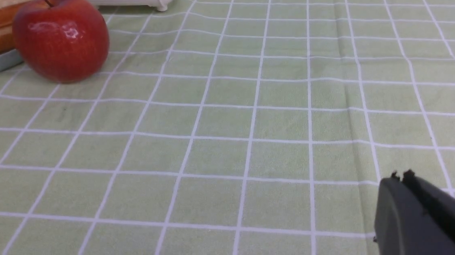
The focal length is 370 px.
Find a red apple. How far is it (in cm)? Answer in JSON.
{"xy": [59, 27], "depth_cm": 30.8}
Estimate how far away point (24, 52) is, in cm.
31.6
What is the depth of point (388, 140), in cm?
28.5
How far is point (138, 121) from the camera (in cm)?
31.0
